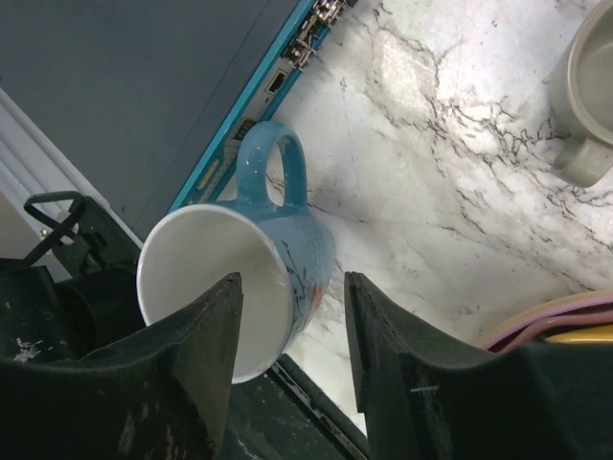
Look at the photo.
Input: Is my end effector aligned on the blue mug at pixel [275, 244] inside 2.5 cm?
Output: Yes.
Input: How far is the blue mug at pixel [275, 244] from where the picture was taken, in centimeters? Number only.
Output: 15.2
